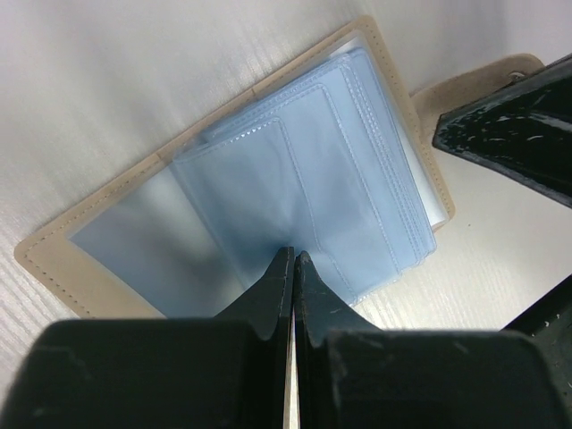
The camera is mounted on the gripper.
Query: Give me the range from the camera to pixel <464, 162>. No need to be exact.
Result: 7 inches
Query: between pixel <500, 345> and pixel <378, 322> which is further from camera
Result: pixel <378, 322>
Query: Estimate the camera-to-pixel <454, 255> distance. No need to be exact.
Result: 8 inches
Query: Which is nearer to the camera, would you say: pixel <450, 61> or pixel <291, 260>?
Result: pixel <291, 260>
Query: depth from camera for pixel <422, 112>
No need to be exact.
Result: 6 inches
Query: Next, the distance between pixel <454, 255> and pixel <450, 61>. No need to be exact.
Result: 4 inches
